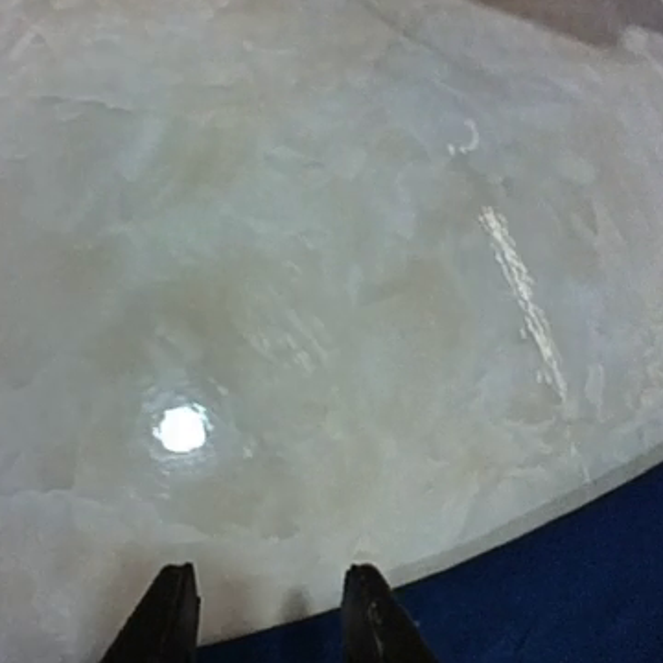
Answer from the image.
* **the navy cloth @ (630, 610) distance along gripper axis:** 0.03 m
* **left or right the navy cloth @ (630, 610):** Right
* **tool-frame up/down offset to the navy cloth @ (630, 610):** 0.07 m down
